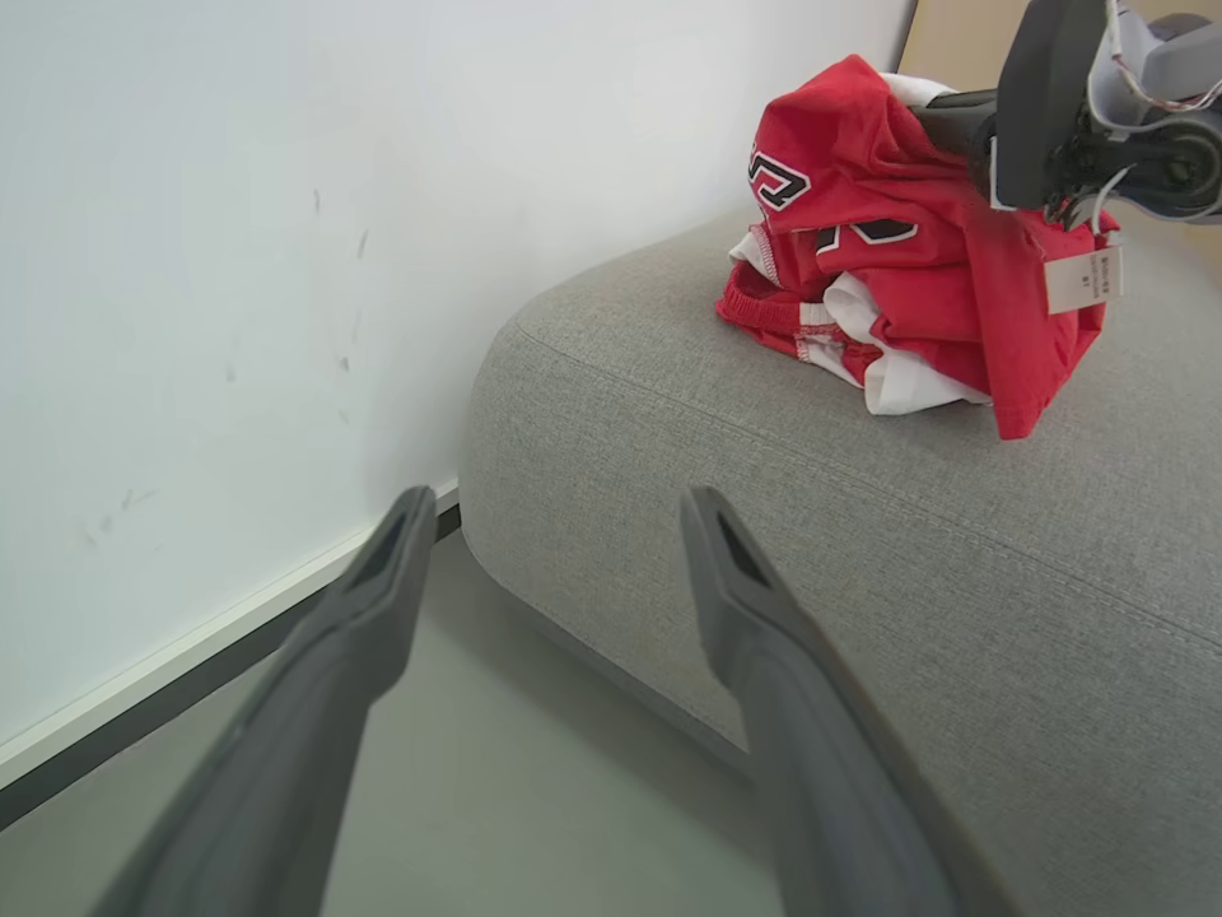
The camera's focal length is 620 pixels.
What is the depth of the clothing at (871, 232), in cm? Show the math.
Physical size ≈ 20.4 cm
Endpoints: (750, 157), (1080, 362)
Size in pixels = √((1080 − 750)² + (362 − 157)²) = 388 px
Distance from the camera = focal length × physical size ÷ size in pixels = 620 × 20.4 ÷ 388 = 32.6 cm
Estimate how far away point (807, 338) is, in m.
0.38
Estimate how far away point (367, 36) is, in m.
0.40
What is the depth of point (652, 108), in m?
0.67
